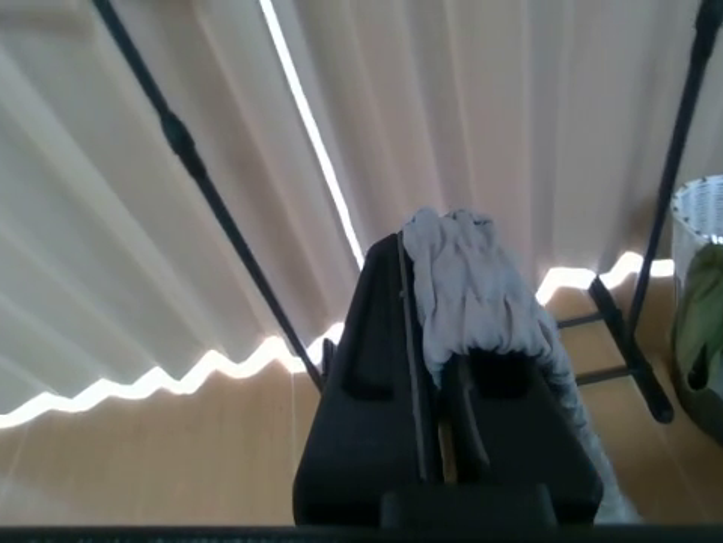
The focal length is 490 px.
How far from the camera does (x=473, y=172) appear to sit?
1056mm

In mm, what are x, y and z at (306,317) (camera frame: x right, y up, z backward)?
(-145, -122, -1339)

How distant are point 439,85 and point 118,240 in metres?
0.76

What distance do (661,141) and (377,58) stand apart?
0.65 m

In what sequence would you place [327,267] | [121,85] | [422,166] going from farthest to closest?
[327,267], [422,166], [121,85]

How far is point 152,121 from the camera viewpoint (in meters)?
0.90

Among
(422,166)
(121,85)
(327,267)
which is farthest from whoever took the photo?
(327,267)

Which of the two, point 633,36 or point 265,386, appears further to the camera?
point 265,386

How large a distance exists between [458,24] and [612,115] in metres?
0.38

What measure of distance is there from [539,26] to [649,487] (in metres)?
0.93

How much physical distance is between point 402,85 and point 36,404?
1443mm

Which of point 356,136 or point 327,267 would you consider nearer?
point 356,136

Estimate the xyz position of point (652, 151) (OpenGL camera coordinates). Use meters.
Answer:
(0.639, 0.263, -1.049)

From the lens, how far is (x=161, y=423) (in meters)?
1.40

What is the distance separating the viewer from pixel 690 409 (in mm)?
1035

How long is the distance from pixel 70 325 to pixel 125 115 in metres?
0.65

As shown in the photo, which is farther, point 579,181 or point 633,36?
point 579,181

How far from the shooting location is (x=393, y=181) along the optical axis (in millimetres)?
1059

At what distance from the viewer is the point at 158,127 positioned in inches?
35.71

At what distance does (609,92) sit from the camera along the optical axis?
93.6 centimetres

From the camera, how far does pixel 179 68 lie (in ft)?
2.69

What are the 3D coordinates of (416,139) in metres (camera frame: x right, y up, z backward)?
(0.109, 0.258, -0.962)

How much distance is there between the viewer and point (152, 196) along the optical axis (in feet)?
3.25
